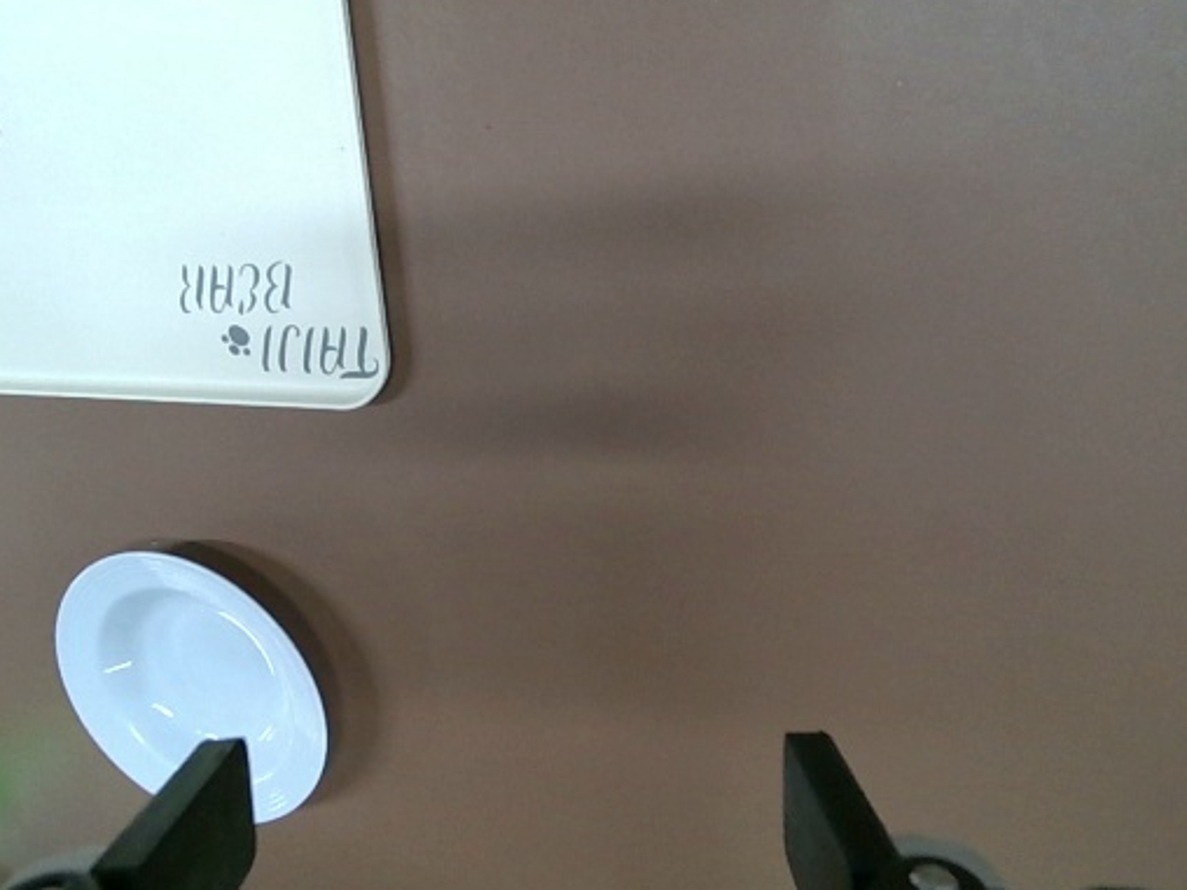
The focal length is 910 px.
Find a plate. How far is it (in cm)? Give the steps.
Position in the image: (171, 659)
Edge pixels: (78, 575), (303, 799)
Span in pixels = √((303 − 78)² + (799 − 575)²) = 317 px
Real span ≈ 21.7 cm
Distance = focal length × real span / span in pixels = 910 × 21.7 / 317 = 62.3 cm
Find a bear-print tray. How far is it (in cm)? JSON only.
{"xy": [99, 129], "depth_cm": 53.0}
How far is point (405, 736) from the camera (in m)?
0.62
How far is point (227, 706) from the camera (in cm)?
64.1
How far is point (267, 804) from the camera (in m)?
0.64
